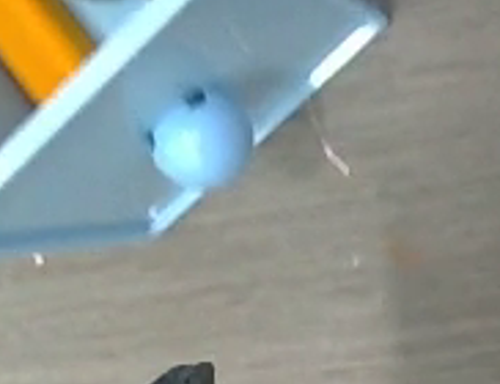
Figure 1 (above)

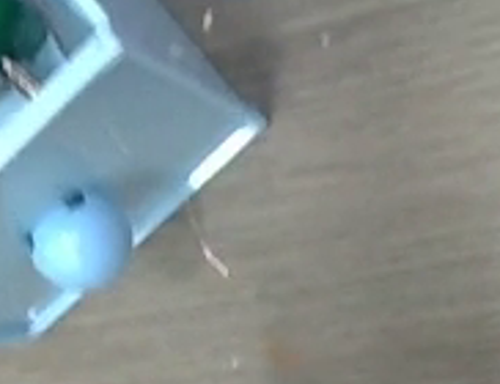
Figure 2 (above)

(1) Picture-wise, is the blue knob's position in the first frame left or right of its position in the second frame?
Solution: right
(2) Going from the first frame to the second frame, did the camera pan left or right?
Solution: right
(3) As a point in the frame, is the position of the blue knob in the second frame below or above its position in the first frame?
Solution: below
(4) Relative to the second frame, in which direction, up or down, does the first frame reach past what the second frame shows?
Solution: down
